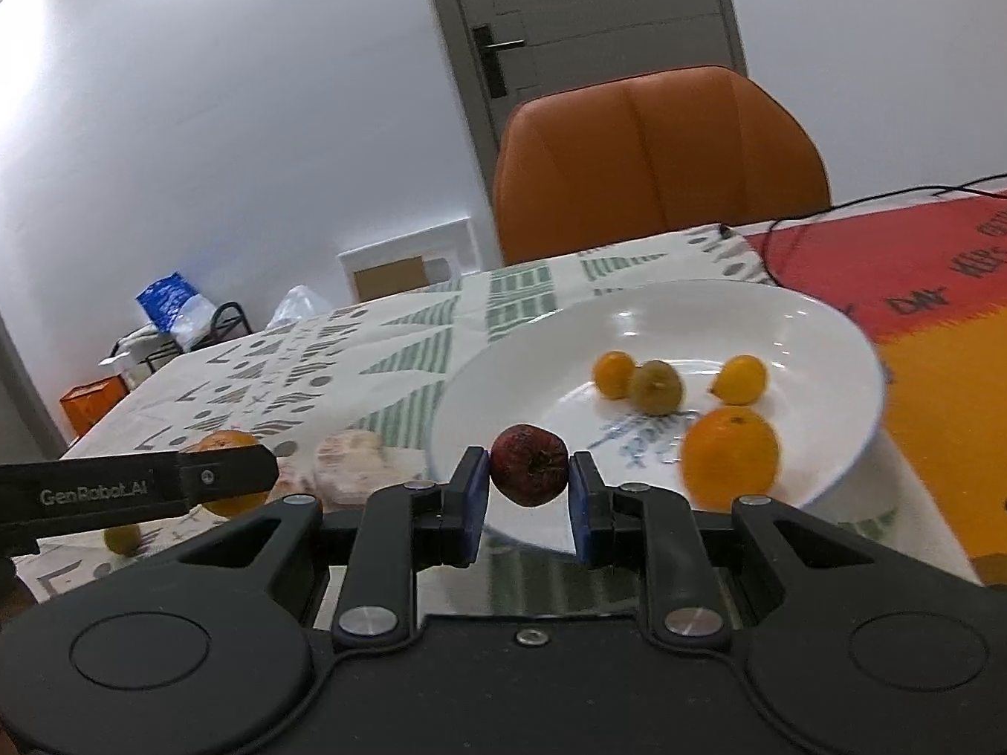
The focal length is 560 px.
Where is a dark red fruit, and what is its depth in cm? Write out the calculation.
Location: (530, 464)
Endpoints: (529, 424), (529, 507)
Size in the image = 507 - 424 = 83 px
Physical size: about 2.0 cm
Depth = focal length * physical size / size in the image = 560 * 2.0 / 83 = 13.5 cm
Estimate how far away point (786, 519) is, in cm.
8.0
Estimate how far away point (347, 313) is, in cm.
56.3
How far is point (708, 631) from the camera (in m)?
0.05
